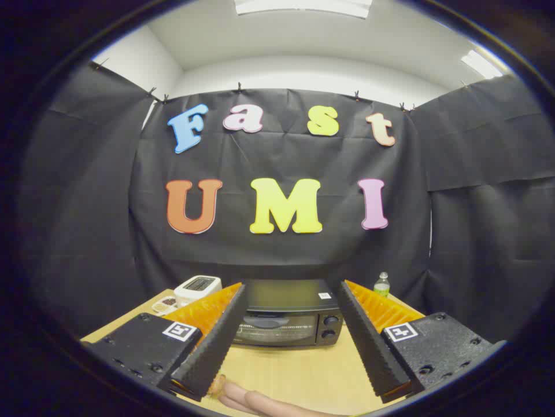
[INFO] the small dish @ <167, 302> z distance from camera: 23 in
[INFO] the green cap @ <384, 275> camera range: 20 in
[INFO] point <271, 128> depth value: 37 in
